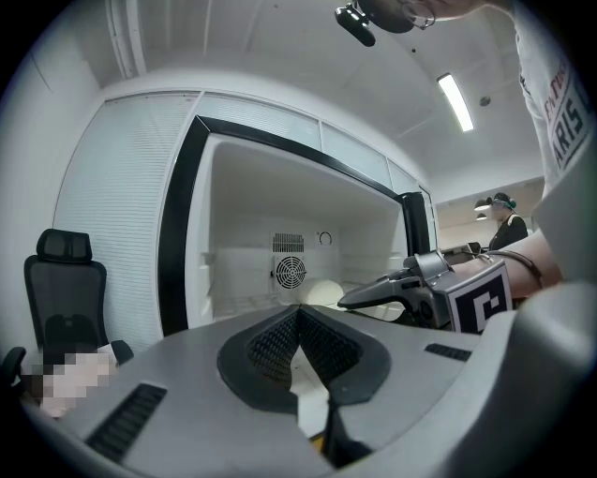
Q: Is the gap between the camera and the fan grille located at [290, 271] smaller than 20cm? Format: JSON
A: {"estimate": false}
Q: please estimate depth for the surface at [188, 165]
In cm, please. Format: JSON
A: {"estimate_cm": 8.8}
Q: In terms of distance from the camera, does the surface at [196, 273] exceed the surface at [354, 236]? Format: JSON
A: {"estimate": false}
Q: Order the surface at [336, 356] and the surface at [301, 246] by distance to the camera: which is closest? Format: JSON
A: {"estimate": "surface at [336, 356]"}
